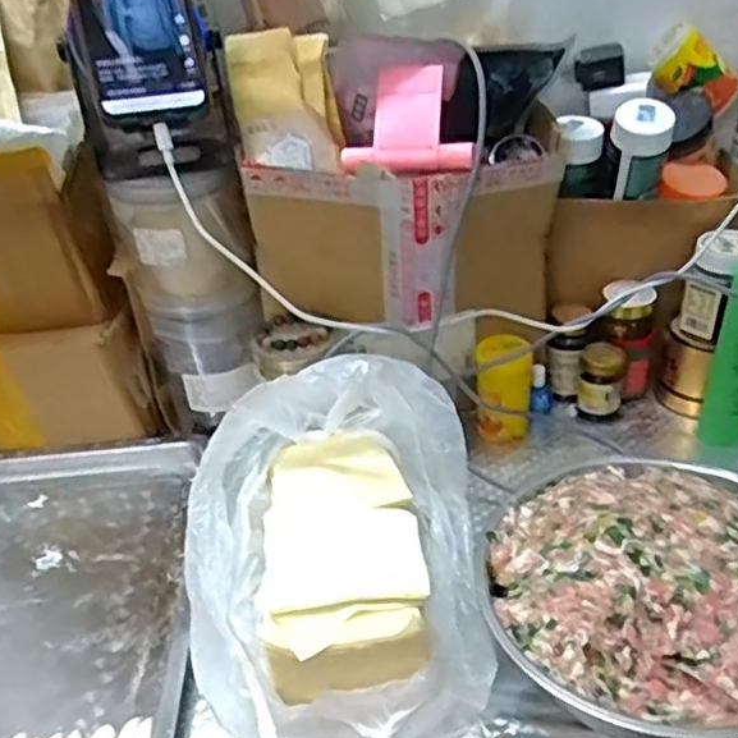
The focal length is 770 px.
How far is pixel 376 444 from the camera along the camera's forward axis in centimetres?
53.6

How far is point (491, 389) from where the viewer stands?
2.245ft

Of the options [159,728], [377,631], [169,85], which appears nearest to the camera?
[377,631]

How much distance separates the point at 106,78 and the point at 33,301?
19.0 cm

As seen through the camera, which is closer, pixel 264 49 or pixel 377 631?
pixel 377 631

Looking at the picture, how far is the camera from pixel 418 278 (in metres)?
0.642

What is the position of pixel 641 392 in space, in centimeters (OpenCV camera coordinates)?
(26.9, 2.3, 74.2)

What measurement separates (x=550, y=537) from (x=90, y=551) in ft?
1.218

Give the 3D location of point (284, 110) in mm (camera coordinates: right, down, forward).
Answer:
(-63, -200, 638)

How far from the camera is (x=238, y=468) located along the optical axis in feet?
1.741

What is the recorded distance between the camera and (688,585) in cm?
44.0

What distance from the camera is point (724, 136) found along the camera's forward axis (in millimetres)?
773

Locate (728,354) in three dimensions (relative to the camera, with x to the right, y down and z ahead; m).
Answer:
(0.311, -0.012, 0.646)

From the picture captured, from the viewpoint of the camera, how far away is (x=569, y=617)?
0.433 m

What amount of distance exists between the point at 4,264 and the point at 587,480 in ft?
1.566

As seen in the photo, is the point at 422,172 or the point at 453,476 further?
the point at 422,172

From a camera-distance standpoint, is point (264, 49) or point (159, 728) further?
point (264, 49)

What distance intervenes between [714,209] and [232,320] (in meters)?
0.441

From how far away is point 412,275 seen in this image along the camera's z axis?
638 mm

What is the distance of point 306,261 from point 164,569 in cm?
26.9

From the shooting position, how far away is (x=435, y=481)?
52.5cm

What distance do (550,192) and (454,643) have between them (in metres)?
0.368

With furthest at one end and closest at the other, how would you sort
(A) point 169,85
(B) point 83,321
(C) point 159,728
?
(B) point 83,321 > (A) point 169,85 > (C) point 159,728
